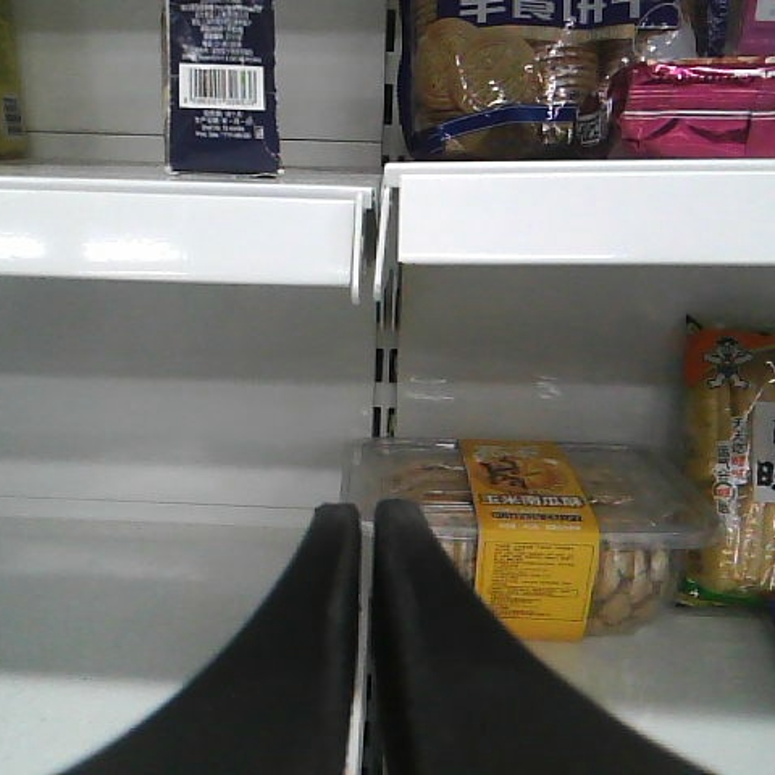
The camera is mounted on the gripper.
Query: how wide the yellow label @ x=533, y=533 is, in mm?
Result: Approximately 74 mm.
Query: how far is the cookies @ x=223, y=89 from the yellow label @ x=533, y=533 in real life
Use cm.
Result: Approximately 31.4 cm.
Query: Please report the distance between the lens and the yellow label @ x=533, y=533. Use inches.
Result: Approximately 18.9 in.
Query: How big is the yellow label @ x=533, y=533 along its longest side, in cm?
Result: Approximately 14.1 cm.
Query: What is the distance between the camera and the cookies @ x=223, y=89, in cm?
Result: Approximately 29.6 cm.
